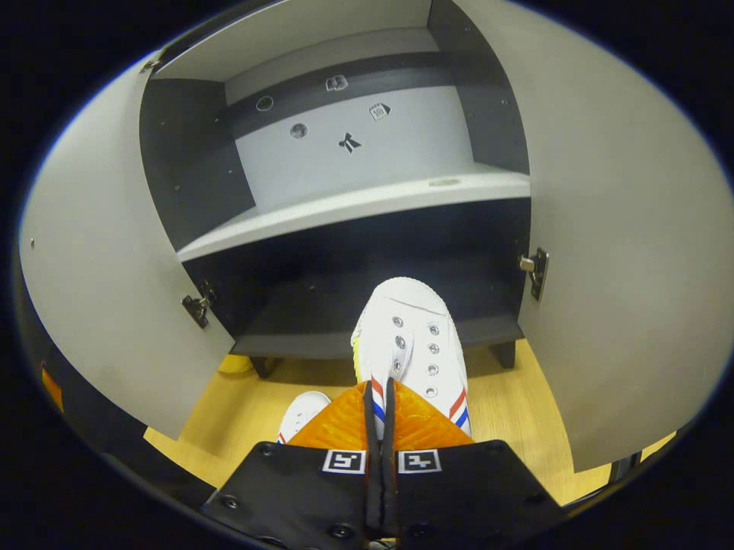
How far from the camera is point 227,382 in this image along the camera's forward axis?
1.280ft

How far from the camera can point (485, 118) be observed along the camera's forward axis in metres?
0.26

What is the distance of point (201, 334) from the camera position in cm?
28.2

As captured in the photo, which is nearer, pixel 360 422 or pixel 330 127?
pixel 360 422

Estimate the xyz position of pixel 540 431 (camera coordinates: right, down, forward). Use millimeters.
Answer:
(226, 236, 193)

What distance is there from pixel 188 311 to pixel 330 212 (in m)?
0.25

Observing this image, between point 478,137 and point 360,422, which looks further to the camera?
point 478,137

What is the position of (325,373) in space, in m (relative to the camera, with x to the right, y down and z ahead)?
(-0.074, 0.193, 0.385)

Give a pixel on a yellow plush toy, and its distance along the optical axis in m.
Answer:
(233, 363), 0.385 m

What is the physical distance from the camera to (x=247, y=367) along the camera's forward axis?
1.303ft

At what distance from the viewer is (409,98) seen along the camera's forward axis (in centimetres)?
33.9

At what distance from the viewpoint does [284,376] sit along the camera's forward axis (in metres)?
0.39

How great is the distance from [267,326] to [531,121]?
455mm

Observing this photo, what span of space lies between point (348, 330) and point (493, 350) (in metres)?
0.24

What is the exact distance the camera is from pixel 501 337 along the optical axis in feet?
0.81

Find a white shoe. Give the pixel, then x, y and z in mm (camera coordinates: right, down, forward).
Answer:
(408,344), at (26, 49, 146)

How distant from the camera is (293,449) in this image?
62mm

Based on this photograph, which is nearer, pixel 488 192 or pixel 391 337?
pixel 391 337

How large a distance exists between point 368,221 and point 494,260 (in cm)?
24.9
